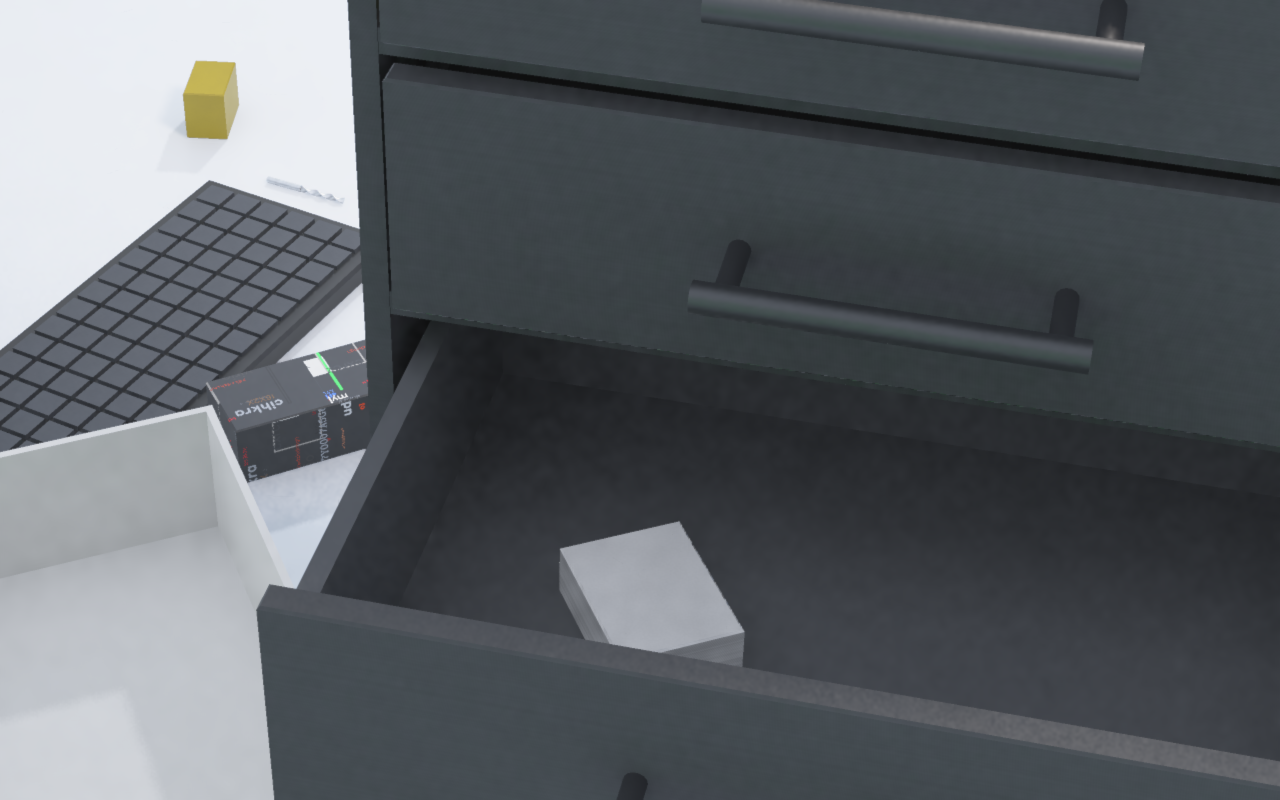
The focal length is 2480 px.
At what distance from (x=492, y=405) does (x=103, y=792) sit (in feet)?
0.928

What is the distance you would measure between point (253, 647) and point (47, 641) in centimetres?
9.9

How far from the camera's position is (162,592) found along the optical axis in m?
1.221

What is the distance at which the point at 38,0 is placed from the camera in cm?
169.0

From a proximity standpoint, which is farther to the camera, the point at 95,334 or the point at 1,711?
the point at 95,334

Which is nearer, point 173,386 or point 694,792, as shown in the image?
point 694,792

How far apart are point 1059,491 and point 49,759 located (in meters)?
0.483

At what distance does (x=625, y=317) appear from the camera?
84.1 centimetres

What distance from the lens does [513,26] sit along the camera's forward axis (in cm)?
78.2

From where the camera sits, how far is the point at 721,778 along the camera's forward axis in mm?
760

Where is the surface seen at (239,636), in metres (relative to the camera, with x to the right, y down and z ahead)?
(-0.193, 0.114, 1.198)

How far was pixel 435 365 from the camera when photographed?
2.930ft

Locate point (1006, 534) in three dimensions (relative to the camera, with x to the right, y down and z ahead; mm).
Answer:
(138, 51, 934)

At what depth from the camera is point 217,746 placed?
114.0cm

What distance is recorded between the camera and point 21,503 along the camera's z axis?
1.205 metres

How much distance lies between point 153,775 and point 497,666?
0.423 m

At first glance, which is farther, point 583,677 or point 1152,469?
point 1152,469
